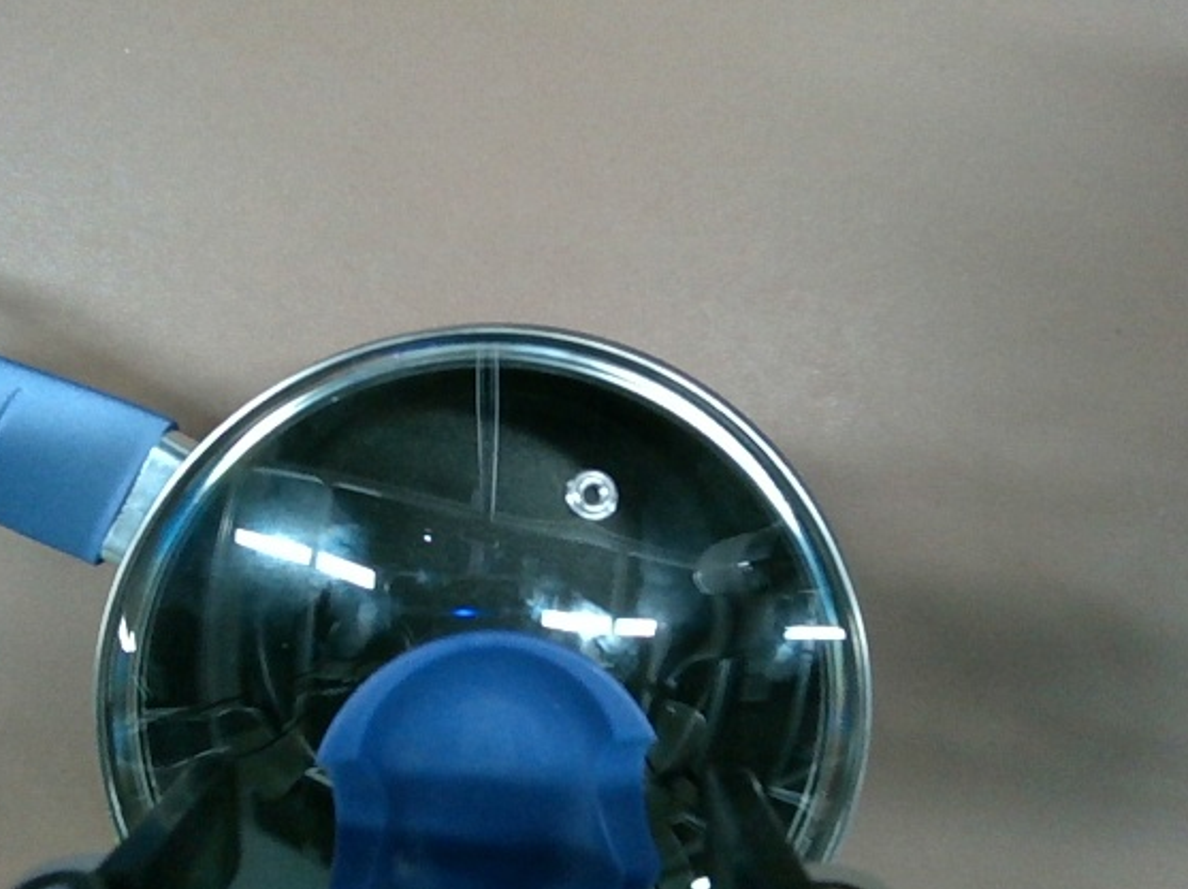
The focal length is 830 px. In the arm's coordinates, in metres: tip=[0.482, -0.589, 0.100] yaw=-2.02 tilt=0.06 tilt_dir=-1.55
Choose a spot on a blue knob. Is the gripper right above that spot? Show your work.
Blue knob: at (487, 811)
Going straight down, the gripper lands at: (473, 816)
Offset right in the picture ≈ 0.003 m
Offset up in the picture ≈ 0.014 m
Picture right, in the arm's axes = (cos(yaw), sin(yaw)) = (cos(-2.02), sin(-2.02)) = (-0.434, -0.901)
Picture up, in the arm's axes = (-sin(yaw), cos(yaw)) = (0.901, -0.434)
Move = offset right × picture right + offset up × picture up = 0.003 × (-0.434, -0.901) + 0.014 × (0.901, -0.434) = (0.011, -0.009) m
Target = tip + move = (0.482, -0.589) + (0.011, -0.009) = (0.493, -0.598) m
Distance to move = √(0.011² + (-0.009)²) = 0.014 m
Lined up (within 0.02 m)? 0.014 < 0.02, so yes
